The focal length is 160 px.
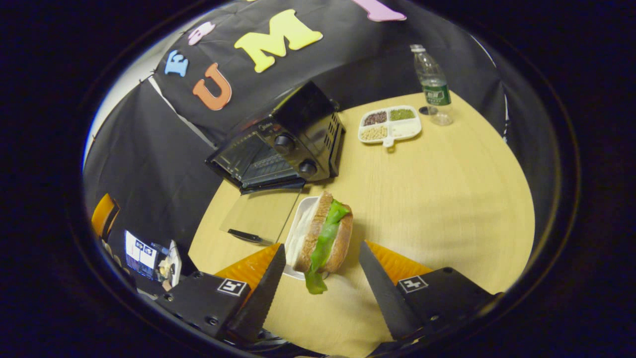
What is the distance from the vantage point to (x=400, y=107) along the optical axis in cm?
36.5

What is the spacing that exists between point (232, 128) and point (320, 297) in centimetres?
99.0

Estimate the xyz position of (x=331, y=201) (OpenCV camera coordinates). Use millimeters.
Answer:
(13, 23, 166)

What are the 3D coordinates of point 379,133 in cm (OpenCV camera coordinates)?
(14.7, -13.4, 35.2)

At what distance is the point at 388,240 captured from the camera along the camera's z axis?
0.202 m

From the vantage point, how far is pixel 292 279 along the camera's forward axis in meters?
0.231

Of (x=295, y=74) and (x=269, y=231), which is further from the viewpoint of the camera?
(x=295, y=74)

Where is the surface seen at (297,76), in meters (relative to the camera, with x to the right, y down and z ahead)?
(-0.085, -0.483, 0.506)

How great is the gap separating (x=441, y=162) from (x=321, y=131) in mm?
258

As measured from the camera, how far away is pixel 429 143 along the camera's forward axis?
276mm

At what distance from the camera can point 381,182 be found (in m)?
0.283

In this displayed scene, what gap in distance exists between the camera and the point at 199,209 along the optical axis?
95.5cm

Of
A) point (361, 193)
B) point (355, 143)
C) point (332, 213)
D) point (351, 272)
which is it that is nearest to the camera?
point (332, 213)

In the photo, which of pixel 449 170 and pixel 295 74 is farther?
pixel 295 74

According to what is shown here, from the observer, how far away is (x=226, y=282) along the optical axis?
0.061 metres

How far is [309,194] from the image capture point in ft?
1.183

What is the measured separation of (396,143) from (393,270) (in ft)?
1.059

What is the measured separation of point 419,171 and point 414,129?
12.9 centimetres

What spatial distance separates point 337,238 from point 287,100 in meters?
0.257

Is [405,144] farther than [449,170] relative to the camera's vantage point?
Yes

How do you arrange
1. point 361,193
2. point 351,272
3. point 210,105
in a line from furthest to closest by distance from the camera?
point 210,105 → point 361,193 → point 351,272

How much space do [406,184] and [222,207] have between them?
27.92 inches

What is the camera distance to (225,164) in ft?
1.400
